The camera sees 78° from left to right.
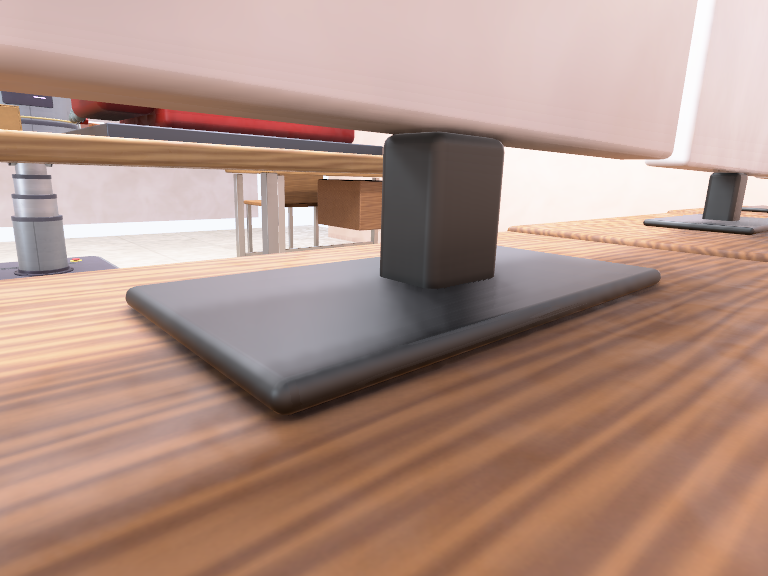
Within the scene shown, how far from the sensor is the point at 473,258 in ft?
1.153

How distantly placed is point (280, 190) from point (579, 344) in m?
2.526

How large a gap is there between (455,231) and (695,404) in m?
0.177

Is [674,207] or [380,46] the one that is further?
[674,207]

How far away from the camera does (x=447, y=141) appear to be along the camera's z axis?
310 mm

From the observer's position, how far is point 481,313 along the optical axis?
273mm

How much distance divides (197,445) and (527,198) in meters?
3.681

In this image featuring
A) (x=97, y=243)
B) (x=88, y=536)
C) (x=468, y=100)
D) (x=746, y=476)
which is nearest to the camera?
(x=88, y=536)

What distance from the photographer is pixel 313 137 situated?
120.6cm

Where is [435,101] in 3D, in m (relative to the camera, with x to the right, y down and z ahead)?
(0.031, -0.113, 0.287)

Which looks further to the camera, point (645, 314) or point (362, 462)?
point (645, 314)

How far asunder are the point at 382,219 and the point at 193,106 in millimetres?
159

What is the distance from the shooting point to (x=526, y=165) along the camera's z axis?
3.553 meters

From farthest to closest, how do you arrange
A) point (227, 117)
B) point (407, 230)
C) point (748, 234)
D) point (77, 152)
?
point (227, 117) → point (748, 234) → point (77, 152) → point (407, 230)

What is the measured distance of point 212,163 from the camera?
0.910 meters

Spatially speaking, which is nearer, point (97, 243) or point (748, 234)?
point (748, 234)

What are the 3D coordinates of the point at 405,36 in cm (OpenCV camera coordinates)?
(1.2, -13.9, 26.2)

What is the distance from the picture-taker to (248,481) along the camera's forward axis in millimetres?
142

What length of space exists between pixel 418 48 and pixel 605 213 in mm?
3271

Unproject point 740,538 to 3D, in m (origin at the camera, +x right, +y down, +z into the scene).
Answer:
(0.094, 0.066, 0.125)

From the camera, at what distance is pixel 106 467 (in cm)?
14.7

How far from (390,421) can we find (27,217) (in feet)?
7.260

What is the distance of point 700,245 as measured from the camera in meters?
0.736
